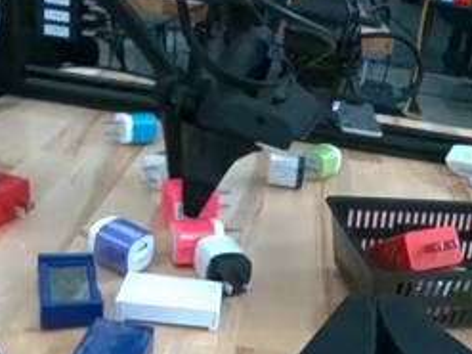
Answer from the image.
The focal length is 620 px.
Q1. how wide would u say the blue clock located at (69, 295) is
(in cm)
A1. 3.4 cm

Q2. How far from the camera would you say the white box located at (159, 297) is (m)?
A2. 0.382 m

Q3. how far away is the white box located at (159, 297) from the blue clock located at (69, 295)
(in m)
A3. 0.052 m

